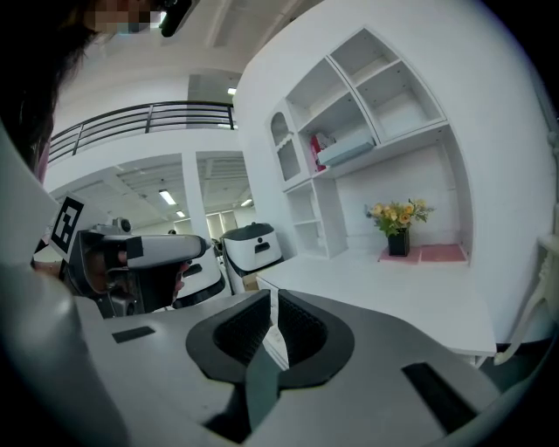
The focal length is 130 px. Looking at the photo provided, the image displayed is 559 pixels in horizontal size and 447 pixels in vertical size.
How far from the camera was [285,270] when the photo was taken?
30.97 inches

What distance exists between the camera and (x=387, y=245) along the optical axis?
2.139 feet

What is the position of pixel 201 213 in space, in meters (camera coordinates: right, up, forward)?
(-1.011, 0.131, 1.575)

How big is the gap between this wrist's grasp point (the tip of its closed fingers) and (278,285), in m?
0.578

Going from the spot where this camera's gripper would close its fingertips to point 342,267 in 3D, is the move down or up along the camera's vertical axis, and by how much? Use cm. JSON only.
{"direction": "down", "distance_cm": 17.2}

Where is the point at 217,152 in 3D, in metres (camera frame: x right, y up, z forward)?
(-0.942, 1.084, 1.763)

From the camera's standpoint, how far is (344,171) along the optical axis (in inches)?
27.96

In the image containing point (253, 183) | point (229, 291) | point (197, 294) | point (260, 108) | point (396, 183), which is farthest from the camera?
point (253, 183)

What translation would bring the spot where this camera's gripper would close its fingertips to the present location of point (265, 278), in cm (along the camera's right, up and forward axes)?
(-7.4, -26.6, 63.0)

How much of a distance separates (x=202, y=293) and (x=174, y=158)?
188.0 centimetres

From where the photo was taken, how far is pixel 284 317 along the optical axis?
0.090 metres

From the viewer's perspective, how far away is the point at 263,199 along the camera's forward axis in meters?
1.719

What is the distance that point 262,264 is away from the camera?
1210mm

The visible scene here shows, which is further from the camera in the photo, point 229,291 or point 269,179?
point 269,179

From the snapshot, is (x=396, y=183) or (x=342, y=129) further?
(x=342, y=129)

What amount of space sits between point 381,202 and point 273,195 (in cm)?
109.4

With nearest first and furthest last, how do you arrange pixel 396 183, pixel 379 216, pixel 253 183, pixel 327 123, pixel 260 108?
1. pixel 379 216
2. pixel 396 183
3. pixel 327 123
4. pixel 260 108
5. pixel 253 183

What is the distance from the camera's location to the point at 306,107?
83.2 centimetres

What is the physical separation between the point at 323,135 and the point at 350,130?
0.590 feet

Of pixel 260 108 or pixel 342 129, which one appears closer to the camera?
pixel 342 129

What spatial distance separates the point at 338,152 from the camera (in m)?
0.504

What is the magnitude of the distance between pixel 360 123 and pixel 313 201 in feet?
2.165

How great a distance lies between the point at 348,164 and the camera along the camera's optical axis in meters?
0.592

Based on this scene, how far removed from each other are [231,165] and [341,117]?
7.833 feet

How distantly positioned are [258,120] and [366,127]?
1331 mm

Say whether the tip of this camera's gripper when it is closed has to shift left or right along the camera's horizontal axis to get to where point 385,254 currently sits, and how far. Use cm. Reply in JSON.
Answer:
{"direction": "right", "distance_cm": 55.5}

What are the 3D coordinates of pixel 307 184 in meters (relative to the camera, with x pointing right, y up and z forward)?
(0.180, 0.250, 0.821)
